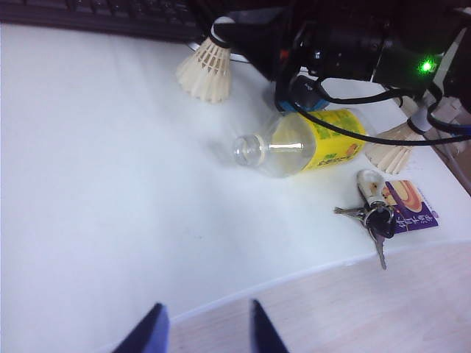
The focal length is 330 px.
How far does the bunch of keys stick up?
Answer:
28mm
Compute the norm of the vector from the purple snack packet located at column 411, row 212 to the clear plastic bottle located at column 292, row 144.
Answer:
195mm
